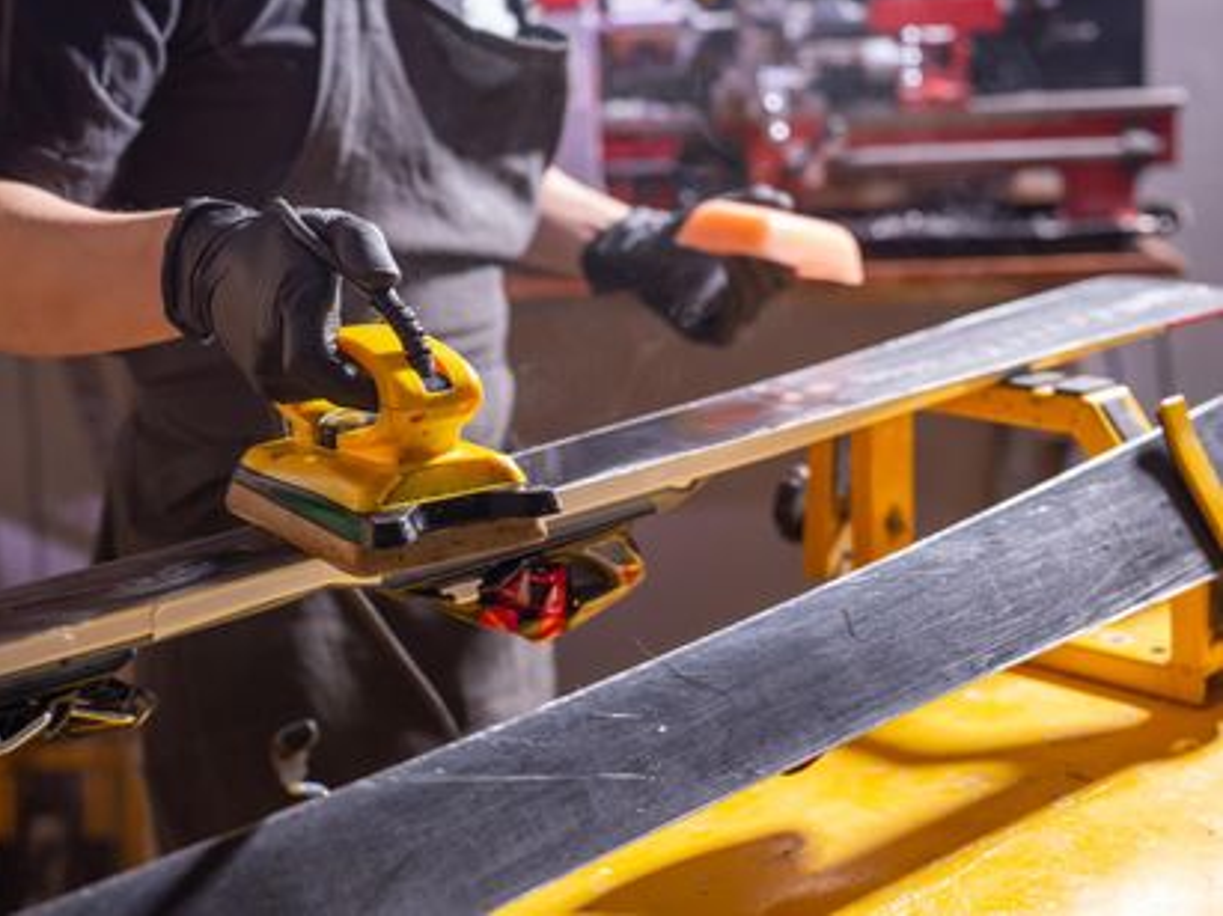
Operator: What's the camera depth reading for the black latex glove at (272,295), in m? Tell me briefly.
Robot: Roughly 1.51 m from the viewpoint.
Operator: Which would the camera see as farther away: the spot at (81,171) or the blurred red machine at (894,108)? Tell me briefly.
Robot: I think the blurred red machine at (894,108).
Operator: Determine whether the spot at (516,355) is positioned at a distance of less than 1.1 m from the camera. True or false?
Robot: False.
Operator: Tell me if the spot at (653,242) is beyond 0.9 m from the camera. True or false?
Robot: True.
